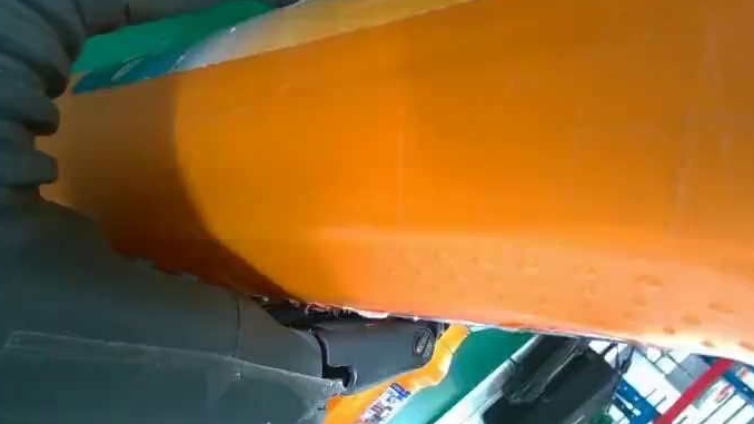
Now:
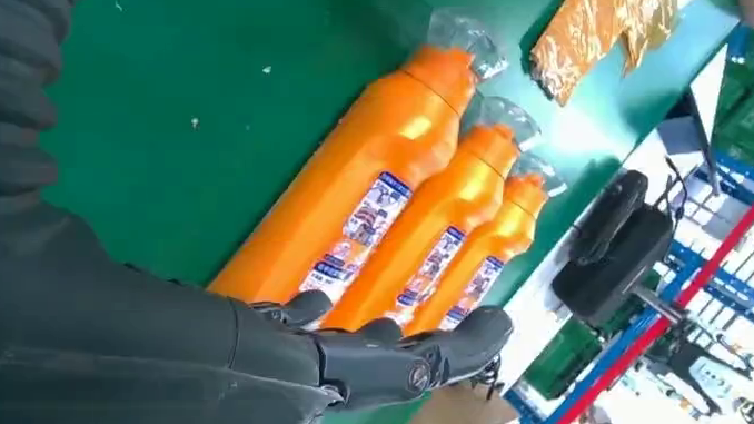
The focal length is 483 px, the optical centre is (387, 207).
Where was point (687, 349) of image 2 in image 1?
out of view
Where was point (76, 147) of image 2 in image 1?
out of view
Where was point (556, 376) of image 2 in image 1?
out of view
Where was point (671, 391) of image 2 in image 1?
out of view
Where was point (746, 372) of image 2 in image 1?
out of view
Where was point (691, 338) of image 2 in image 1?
out of view
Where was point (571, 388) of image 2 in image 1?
out of view
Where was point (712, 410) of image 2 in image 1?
out of view
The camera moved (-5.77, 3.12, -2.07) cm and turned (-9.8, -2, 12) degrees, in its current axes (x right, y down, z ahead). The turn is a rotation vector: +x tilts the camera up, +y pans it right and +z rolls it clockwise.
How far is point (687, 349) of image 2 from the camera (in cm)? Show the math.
In image 1: out of view, so can't triangulate
Depth ~ 394.4 cm
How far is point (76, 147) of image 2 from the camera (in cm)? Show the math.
In image 1: out of view, so can't triangulate
Depth ~ 24.0 cm
